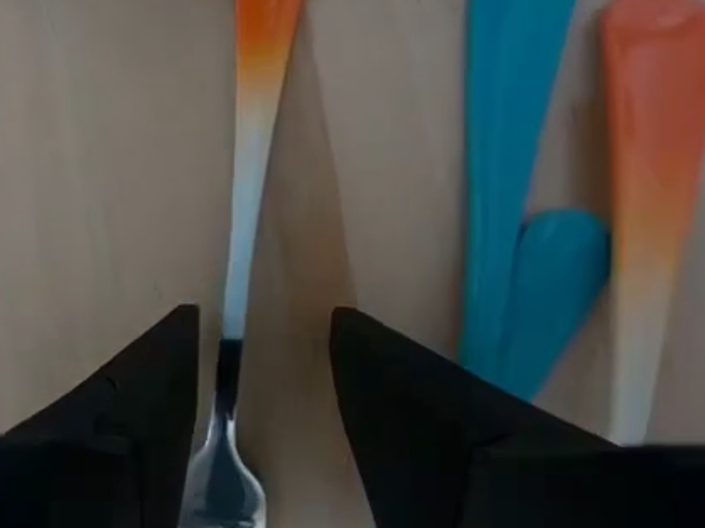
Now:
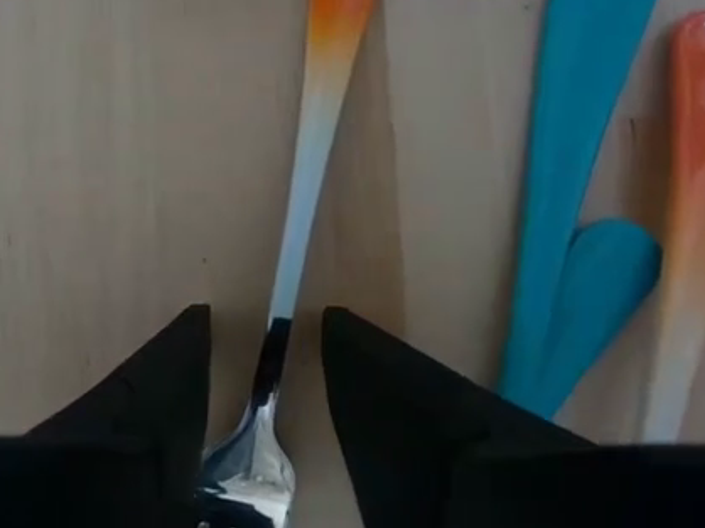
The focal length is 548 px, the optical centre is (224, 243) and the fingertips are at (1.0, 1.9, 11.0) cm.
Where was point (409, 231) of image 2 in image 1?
[354, 241]
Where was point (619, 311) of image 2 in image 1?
[578, 303]
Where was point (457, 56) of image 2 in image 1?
[386, 64]
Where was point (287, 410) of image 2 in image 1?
[247, 429]
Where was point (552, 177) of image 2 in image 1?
[492, 173]
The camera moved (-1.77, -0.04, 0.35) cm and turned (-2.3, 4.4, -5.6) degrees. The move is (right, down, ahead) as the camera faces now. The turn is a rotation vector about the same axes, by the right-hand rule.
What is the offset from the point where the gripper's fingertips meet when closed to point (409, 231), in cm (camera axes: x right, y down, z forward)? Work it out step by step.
Same point in image 1: (354, 241)
Lens distortion: small
With the camera's turn undone = (354, 241) rotated by (2.3, -4.4, 5.6) degrees = (311, 230)
Disparity in x = 311 - 409 = -98 px
Pixels from centre = 311 - 224 = 87 px
Depth = (focal length × move right - pixels from centre × move ahead) / disparity = (548 × (-1.77) - 87 × 0.35) / (-98) = (-969.96 - 30.45) / (-98) = -1000.41 / (-98) = 10.2 cm
Right of the camera = (x - centre x) × depth / focal length = (409 - 224) × 10.2 / 548 = 3.4 cm
Down from the camera = (y - centre y) × depth / focal length = (231 - 243) × 10.2 / 548 = -0.2 cm
From the fingertips = (right, down, depth) - fingertips = (3.4, -0.2, 10.2) - (1.0, 1.9, 11.0) = (2.4, -2.1, -0.8) cm
Between the fingers? no
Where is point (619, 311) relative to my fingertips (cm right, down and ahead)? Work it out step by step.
Same point in image 1: (578, 303)
Lens distortion: small
With the camera's turn undone = (578, 303) rotated by (2.3, -4.4, 5.6) degrees = (514, 309)
Disparity in x = 514 - 619 = -105 px
Pixels from centre = 514 - 224 = 290 px
Depth = (focal length × move right - pixels from centre × move ahead) / disparity = (548 × (-1.77) - 290 × 0.35) / (-105) = (-969.96 - 101.5) / (-105) = -1071.46 / (-105) = 10.2 cm
Right of the camera ≈ 7.5 cm
Down from the camera ≈ 1.3 cm
From the fingertips = (right, down, depth) - fingertips = (7.5, 1.3, 10.2) - (1.0, 1.9, 11.0) = (6.5, -0.6, -0.8) cm
Between the fingers? no
